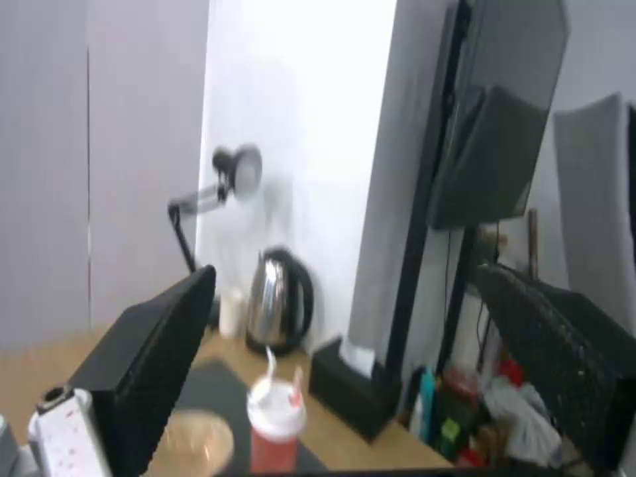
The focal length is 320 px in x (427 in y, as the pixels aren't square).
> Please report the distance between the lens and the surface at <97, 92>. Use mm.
1151mm
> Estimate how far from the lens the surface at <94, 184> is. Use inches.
47.5in
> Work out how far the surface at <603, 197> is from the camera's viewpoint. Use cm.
124.5cm
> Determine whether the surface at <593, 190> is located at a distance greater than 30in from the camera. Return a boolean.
true
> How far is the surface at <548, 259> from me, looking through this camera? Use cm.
239.0cm
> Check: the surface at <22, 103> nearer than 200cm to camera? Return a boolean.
true
